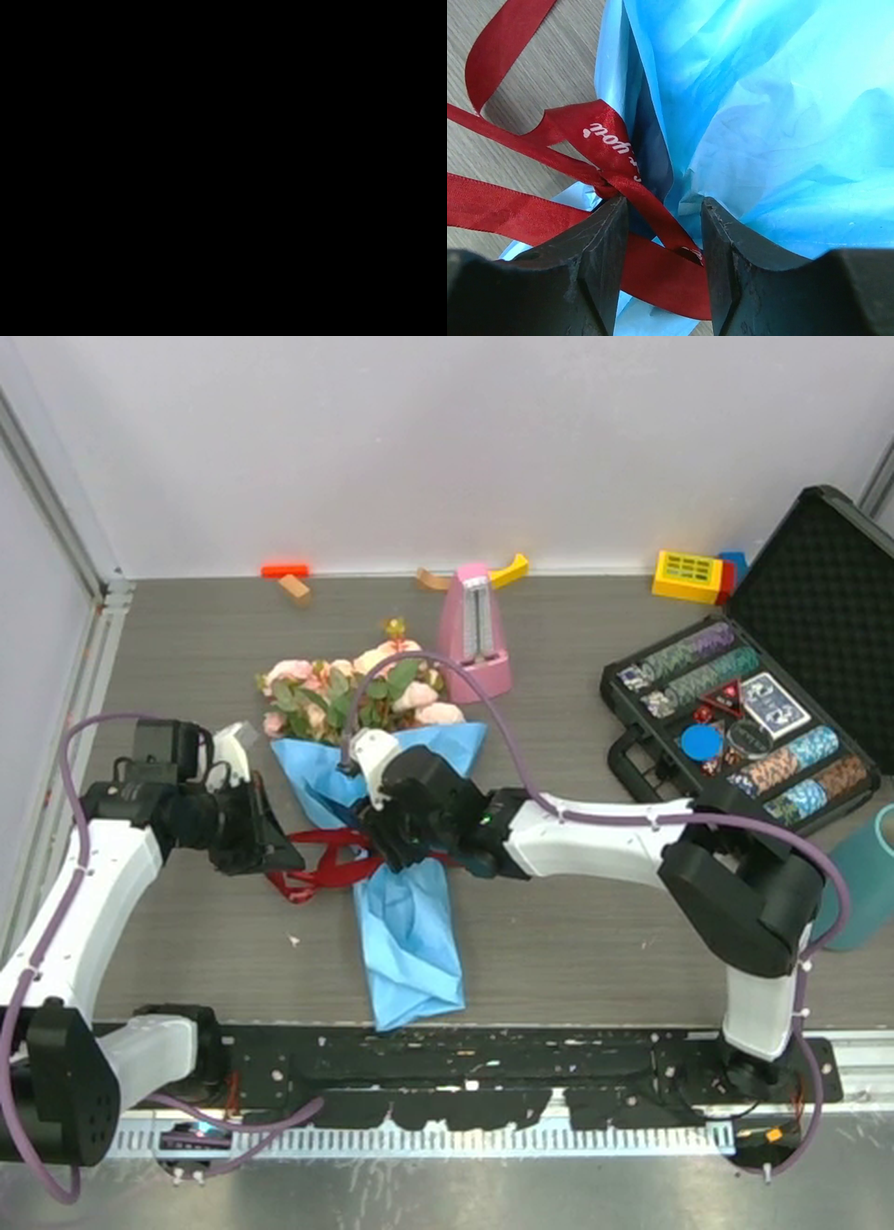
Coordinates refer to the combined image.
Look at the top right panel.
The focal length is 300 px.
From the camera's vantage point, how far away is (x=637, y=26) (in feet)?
0.49

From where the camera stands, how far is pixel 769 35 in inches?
7.28

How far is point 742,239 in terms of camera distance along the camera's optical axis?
0.295 ft

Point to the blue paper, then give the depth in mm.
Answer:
(805, 126), 188 mm

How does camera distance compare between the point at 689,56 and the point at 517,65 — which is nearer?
the point at 689,56

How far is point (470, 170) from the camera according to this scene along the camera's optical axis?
0.20 meters

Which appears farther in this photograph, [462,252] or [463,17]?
[463,17]

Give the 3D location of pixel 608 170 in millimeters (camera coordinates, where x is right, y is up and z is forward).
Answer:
(-29, -1, 142)

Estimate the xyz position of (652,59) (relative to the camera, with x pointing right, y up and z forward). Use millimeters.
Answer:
(-10, 59, 165)

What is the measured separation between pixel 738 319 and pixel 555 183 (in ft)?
0.54

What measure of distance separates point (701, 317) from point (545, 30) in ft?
0.67

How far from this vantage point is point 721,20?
0.18 m

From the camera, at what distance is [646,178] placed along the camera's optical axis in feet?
0.56

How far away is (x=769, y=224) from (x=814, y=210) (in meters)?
0.03

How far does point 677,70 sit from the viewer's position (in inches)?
6.99

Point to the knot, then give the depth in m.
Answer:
(610,183), 0.140 m

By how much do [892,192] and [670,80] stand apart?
153mm

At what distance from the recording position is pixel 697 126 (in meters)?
0.18

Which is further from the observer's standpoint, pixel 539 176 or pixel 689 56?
pixel 539 176
